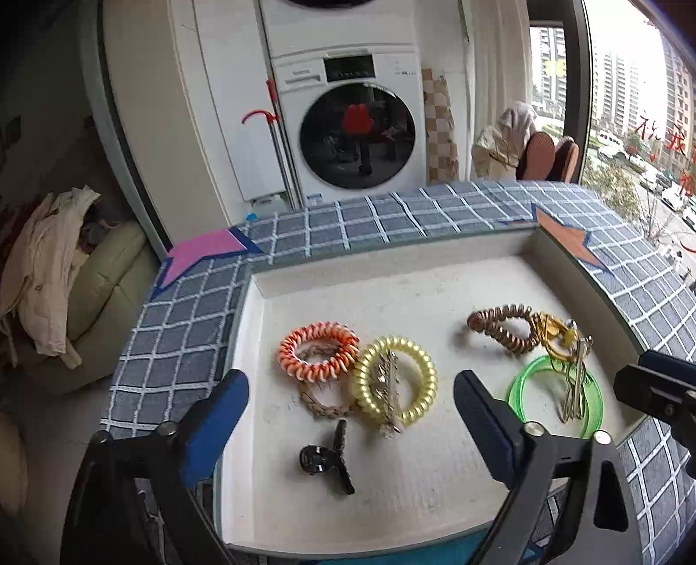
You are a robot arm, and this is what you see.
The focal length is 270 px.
how far is the tray located at (x=392, y=515) from the surface at (x=217, y=144) in real life
Use a full sentence.
Answer:
The distance of the surface at (x=217, y=144) from the tray located at (x=392, y=515) is about 111.8 cm.
What is the Euclidean distance between the surface at (x=498, y=345) and the surface at (x=157, y=163)? Use a full sentence.
Answer:
The straight-line distance between the surface at (x=498, y=345) and the surface at (x=157, y=163) is 100.4 cm.
What's the camera's distance to the tray located at (x=392, y=515)? Use a full sentence.
Answer:
Measured from the camera, the tray located at (x=392, y=515) is 10.4 cm away.
Tell me: the surface at (x=237, y=336) or the surface at (x=311, y=293), which is nearer the camera? Use a full sentence.
Answer:
Looking at the surface at (x=237, y=336) and the surface at (x=311, y=293), the camera sits closer to the surface at (x=237, y=336).
If I'm looking through this camera, how far away is the surface at (x=498, y=345)? Use a full sentence.
Answer:
From where the picture was taken, the surface at (x=498, y=345) is about 17.2 cm away.
what is distance of the surface at (x=157, y=163) to the camera
Use a full sentence.
Answer:
Looking through the camera, the surface at (x=157, y=163) is about 67.7 cm away.
How much farther from the viewer is the surface at (x=217, y=144) than the surface at (x=257, y=509)? Use a full sentence.
Answer:
From the camera, the surface at (x=217, y=144) is more distant than the surface at (x=257, y=509) by 73.7 cm.
How far back from the lens is the surface at (x=166, y=118)? Use a full sentence.
Answer:
As far as I can tell, the surface at (x=166, y=118) is 59.1 cm from the camera.
